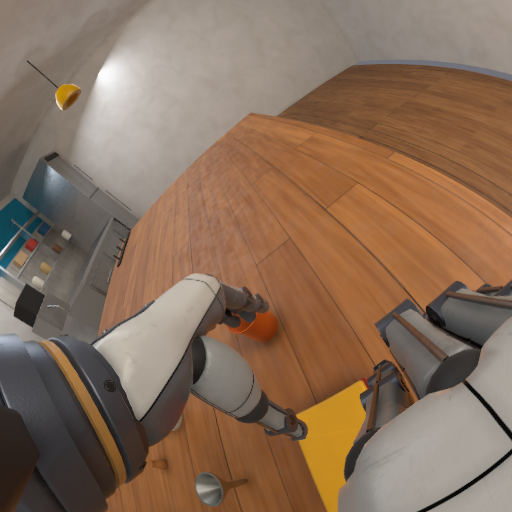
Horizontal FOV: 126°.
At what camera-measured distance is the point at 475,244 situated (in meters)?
0.312

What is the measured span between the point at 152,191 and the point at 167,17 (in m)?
3.395

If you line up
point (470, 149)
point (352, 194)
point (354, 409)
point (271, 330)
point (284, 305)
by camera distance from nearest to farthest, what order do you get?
point (354, 409), point (271, 330), point (284, 305), point (352, 194), point (470, 149)

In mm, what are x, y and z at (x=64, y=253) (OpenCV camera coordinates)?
(-4036, -53, 3724)

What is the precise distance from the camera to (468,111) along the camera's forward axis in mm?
1216

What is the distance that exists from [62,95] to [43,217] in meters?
3.484

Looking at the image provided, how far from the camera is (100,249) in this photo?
2.970 meters

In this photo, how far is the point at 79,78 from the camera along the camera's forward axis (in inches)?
91.86

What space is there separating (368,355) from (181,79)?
442.2cm

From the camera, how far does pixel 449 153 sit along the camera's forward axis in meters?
1.230

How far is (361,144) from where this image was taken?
684 millimetres

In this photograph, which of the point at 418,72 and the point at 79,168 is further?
the point at 79,168

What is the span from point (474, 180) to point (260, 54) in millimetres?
3963

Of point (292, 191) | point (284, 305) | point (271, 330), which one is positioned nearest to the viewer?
point (271, 330)

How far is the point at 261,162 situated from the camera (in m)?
1.072

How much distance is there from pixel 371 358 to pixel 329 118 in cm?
311.8

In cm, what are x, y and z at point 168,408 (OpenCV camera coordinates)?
(-3.0, 5.2, 6.3)

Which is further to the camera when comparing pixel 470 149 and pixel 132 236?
pixel 132 236

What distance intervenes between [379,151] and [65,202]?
4660 millimetres

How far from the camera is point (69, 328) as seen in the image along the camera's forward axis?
2969 mm

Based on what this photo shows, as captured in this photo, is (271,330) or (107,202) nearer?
(271,330)

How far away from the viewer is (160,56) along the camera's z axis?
264.4cm

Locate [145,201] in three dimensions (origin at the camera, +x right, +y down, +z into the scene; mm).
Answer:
(-2212, -1091, 4198)
